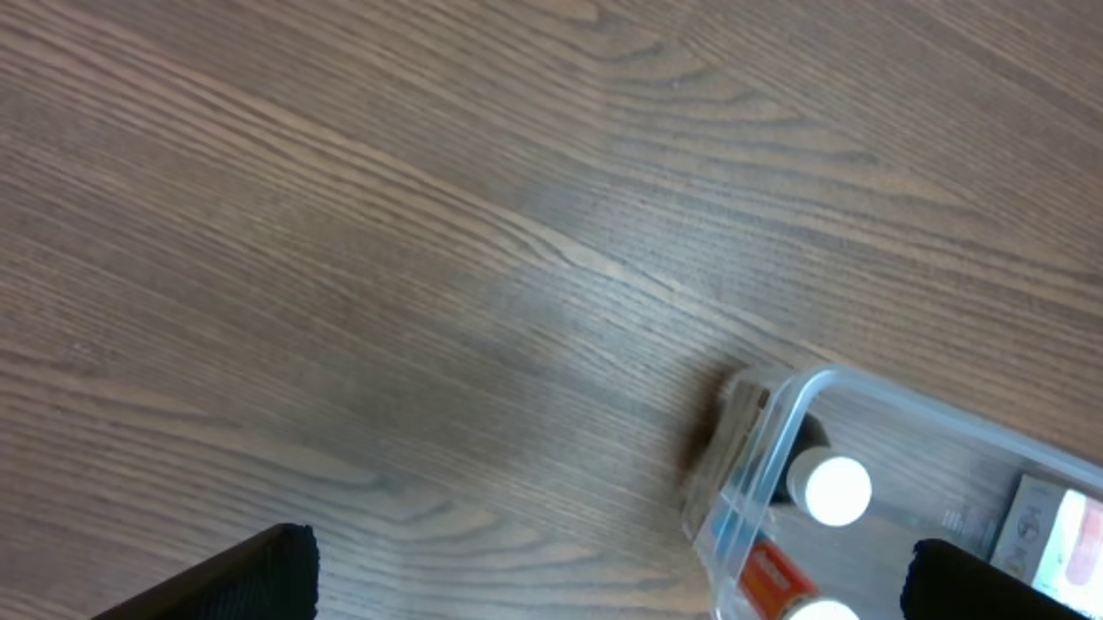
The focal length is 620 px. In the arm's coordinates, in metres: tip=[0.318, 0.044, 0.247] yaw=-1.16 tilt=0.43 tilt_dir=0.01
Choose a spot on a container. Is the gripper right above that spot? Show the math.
Container: at (944, 461)
Spot straight below the gripper: (526, 375)
Gap right in the picture ≈ 0.267 m
Gap up in the picture ≈ -0.058 m
Picture right, in the arm's axes = (cos(yaw), sin(yaw)) = (cos(-1.16), sin(-1.16)) = (0.399, -0.917)
Picture up, in the arm's axes = (-sin(yaw), cos(yaw)) = (0.917, 0.399)
Move = gap right × picture right + gap up × picture up = 0.267 × (0.399, -0.917) + (-0.058) × (0.917, 0.399) = (0.053, -0.268) m
Goal = tip + move = (0.318, 0.044) + (0.053, -0.268) = (0.371, -0.224) m
Length of the move = √(0.053² + (-0.268)²) = 0.273 m
Lined up (within 0.02 m)? 0.273 ≥ 0.02, so no
